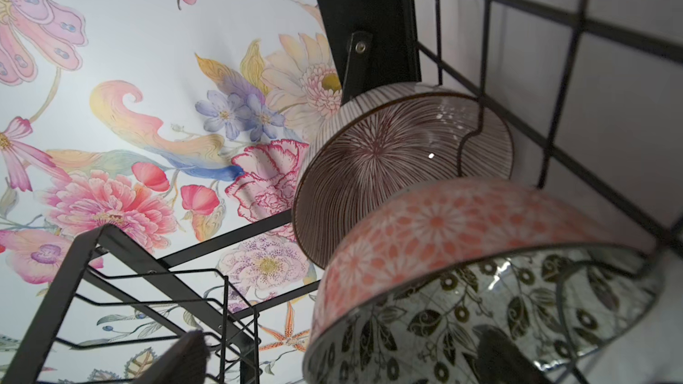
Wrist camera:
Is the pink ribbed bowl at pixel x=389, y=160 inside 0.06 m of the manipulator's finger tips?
no
